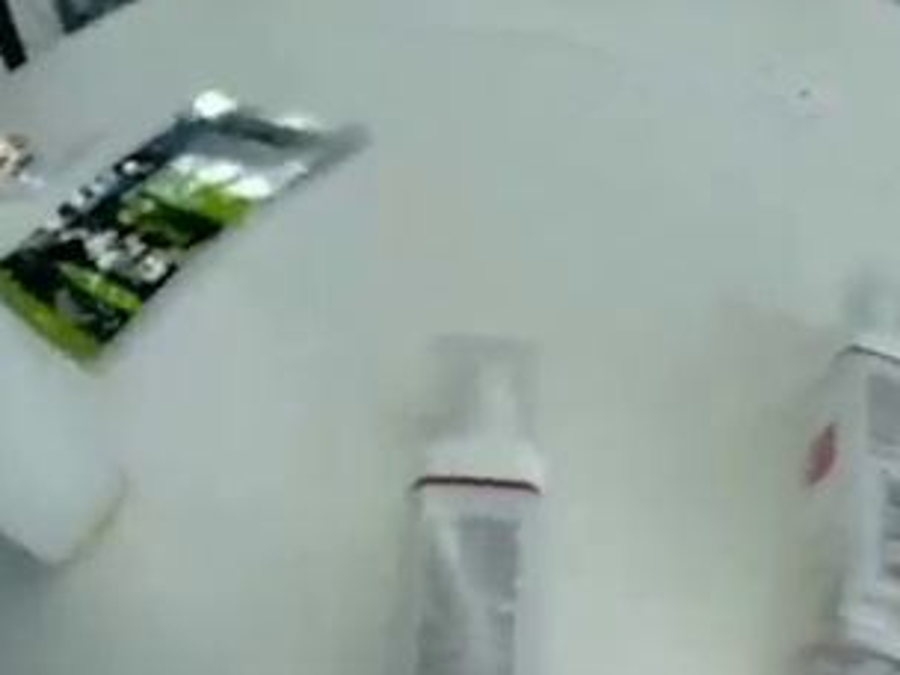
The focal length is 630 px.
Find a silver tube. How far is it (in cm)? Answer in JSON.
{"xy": [466, 670], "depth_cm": 10.1}
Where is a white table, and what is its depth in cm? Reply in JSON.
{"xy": [664, 137], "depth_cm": 25.8}
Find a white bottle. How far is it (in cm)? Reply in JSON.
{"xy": [865, 507], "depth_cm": 11.9}
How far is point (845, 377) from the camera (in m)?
0.145
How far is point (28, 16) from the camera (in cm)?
118.6
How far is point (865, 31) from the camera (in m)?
0.421
